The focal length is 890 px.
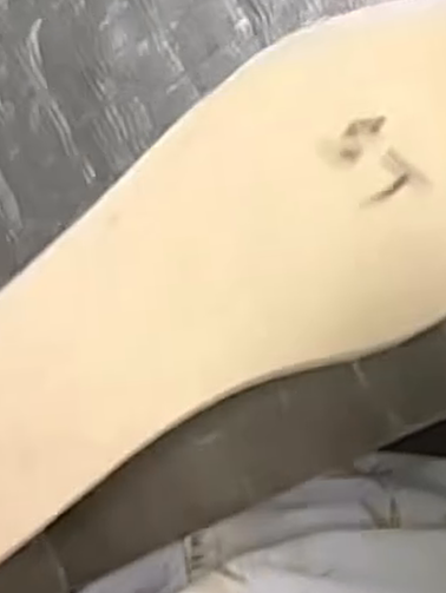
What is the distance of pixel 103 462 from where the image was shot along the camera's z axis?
0.944ft

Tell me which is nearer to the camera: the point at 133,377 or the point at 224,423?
the point at 133,377

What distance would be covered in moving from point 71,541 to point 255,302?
0.153m

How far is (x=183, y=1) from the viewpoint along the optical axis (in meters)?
0.348

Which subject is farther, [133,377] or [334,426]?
[334,426]

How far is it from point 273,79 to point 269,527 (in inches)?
7.97

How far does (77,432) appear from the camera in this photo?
285 mm

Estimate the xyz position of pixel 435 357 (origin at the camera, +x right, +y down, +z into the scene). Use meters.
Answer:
(0.082, 0.023, 0.354)

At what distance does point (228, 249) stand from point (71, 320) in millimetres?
54

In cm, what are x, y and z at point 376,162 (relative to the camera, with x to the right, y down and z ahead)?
(4.7, -4.1, 27.1)

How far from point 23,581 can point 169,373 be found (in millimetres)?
155

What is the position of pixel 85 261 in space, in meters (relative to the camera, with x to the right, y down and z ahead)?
(-0.043, -0.011, 0.277)

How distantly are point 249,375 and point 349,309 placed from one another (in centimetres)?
3.8

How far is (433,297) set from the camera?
10.98 inches

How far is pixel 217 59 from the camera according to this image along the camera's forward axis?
0.349m

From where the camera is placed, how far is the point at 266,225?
0.277 metres

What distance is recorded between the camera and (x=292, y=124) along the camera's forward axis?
0.271 m

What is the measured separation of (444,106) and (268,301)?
8.0cm

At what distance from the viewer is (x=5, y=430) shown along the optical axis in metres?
0.282

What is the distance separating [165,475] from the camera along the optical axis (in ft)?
1.196
